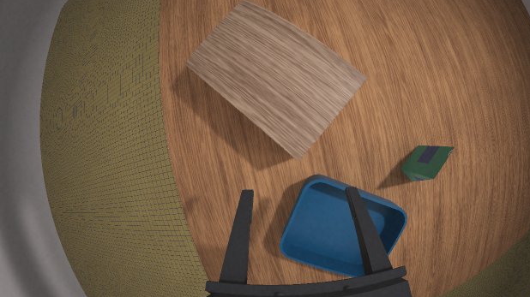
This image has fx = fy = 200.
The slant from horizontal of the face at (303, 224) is 0°.
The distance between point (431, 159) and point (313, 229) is 17.5 centimetres.
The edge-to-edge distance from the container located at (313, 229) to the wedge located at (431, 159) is 4.0 centimetres.
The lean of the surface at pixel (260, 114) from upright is 90°.
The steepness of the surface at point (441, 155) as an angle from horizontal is 90°.
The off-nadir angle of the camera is 12°.
